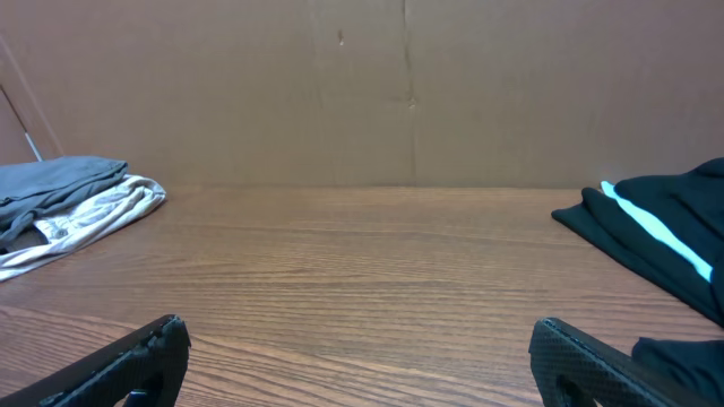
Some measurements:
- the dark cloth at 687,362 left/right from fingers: Right by 24 cm.
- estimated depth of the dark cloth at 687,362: 27 cm.
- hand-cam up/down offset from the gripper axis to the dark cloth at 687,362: Down by 15 cm.
